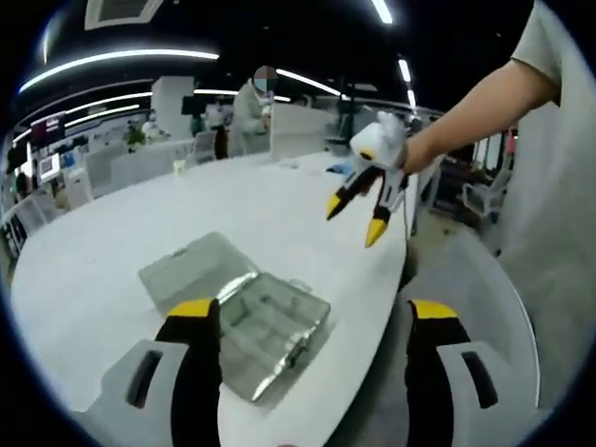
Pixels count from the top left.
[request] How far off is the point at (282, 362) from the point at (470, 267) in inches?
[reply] Between the point at (470, 267) and the point at (282, 362), the distance is 9.7 in.
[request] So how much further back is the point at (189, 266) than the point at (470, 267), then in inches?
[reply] With the point at (470, 267) set to zero depth, the point at (189, 266) sits at 3.8 in.
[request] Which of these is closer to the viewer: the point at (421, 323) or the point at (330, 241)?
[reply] In the depth comparison of the point at (421, 323) and the point at (330, 241), the closer one is the point at (421, 323).
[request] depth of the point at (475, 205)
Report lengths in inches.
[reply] Measured from the camera, the point at (475, 205) is 66.8 in away.
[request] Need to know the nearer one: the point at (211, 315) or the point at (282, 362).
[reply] Measured from the camera, the closer of the point at (211, 315) and the point at (282, 362) is the point at (211, 315).
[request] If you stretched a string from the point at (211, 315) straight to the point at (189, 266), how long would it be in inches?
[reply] Measured in 3D, the distance from the point at (211, 315) to the point at (189, 266) is 9.0 in.
